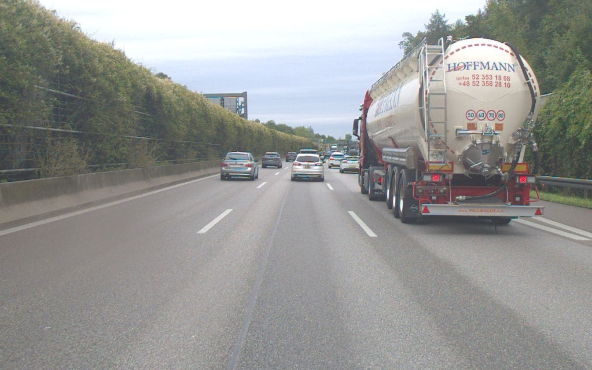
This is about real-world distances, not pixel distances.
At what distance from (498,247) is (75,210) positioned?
1109 centimetres

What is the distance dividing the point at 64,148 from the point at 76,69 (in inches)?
106

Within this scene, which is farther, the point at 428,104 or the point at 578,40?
the point at 578,40

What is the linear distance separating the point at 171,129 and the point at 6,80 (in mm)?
19697

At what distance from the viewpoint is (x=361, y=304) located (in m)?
7.29

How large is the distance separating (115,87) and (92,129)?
2.25 metres

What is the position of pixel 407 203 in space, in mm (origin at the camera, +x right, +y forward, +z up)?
(2468, 15738, -377)

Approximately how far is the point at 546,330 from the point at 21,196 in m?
12.4

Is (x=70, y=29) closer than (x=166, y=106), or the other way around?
(x=70, y=29)

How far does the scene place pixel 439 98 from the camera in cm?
1292

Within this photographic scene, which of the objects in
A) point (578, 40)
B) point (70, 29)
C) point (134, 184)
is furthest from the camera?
point (578, 40)

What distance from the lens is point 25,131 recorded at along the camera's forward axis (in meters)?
17.5

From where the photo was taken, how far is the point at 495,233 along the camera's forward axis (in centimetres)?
1361

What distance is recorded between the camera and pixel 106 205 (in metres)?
20.3

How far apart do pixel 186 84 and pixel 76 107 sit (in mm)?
20549

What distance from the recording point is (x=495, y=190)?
13.5 meters

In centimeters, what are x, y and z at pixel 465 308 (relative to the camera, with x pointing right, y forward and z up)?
(168, 706, -117)

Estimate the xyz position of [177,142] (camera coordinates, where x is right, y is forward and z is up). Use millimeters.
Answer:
(-6224, 37449, 2132)

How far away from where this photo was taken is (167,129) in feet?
114

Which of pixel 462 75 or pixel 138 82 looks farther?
pixel 138 82

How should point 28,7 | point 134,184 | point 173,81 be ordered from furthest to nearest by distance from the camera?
point 173,81 > point 134,184 > point 28,7

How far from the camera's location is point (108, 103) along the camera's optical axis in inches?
947

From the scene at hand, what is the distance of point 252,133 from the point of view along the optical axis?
79679mm
